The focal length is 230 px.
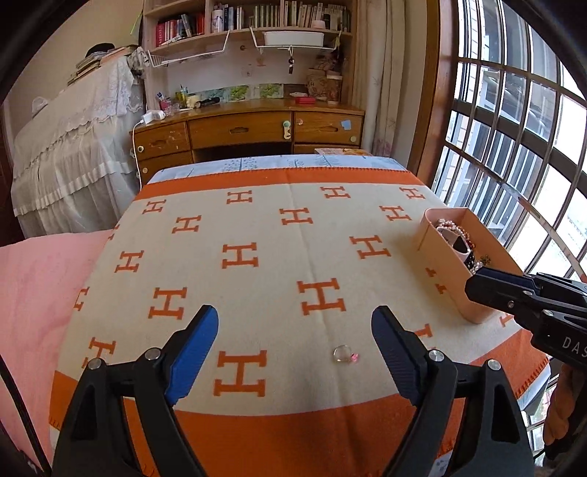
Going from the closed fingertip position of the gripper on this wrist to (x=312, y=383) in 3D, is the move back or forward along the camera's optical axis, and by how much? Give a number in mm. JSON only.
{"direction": "forward", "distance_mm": 39}

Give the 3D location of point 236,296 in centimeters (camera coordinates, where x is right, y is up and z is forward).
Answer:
(-6.1, -5.1, 23.7)

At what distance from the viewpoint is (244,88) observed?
1196 mm

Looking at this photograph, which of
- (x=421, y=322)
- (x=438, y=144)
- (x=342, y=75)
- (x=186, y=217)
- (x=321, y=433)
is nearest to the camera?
(x=321, y=433)

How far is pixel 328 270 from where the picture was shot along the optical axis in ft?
0.873

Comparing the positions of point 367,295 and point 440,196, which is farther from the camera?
point 440,196

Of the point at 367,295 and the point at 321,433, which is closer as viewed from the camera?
the point at 321,433

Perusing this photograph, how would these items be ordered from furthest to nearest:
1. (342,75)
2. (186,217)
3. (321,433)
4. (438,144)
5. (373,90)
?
(342,75) > (373,90) > (438,144) > (186,217) > (321,433)

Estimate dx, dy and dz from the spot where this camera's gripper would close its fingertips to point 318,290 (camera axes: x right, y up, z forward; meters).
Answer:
(0.030, -0.011, 0.114)

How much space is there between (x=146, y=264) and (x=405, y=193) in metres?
0.483

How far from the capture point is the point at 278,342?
0.199 m

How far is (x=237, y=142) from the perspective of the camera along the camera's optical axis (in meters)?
0.968

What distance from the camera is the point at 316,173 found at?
46.3cm

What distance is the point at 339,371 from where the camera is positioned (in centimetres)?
17.7

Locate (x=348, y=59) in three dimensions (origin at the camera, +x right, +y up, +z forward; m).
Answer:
(0.321, 1.079, 0.920)

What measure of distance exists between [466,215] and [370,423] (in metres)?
0.356

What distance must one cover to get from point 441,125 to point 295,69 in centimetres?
99.4

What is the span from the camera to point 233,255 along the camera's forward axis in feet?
0.930

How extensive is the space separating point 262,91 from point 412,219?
1386mm

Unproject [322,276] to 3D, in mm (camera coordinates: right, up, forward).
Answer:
(36, -31, 260)

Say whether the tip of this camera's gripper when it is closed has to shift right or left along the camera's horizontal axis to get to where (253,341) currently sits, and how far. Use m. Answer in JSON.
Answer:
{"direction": "left", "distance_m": 0.036}

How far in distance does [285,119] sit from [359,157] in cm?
53.5

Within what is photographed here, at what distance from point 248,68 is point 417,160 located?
1.179m

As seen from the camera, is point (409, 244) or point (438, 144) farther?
point (438, 144)

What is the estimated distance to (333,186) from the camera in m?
0.421

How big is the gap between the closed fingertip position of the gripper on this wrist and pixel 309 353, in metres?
0.087

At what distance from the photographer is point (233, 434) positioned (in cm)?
13.2
